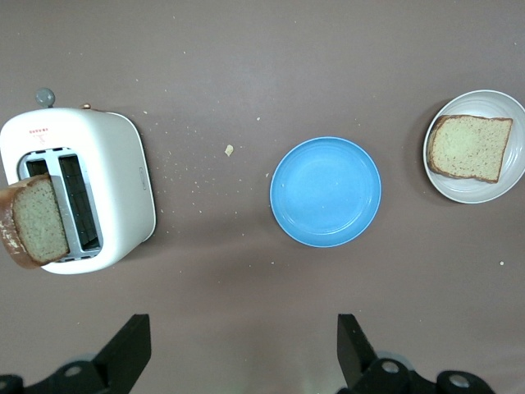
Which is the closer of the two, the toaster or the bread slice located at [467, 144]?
The toaster is nearer the lens.
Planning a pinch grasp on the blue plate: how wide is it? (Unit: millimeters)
Just about 200mm.
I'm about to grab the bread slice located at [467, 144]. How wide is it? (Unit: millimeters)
That'd be about 133mm.
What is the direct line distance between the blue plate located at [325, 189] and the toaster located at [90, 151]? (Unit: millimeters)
About 378mm, straight-line.
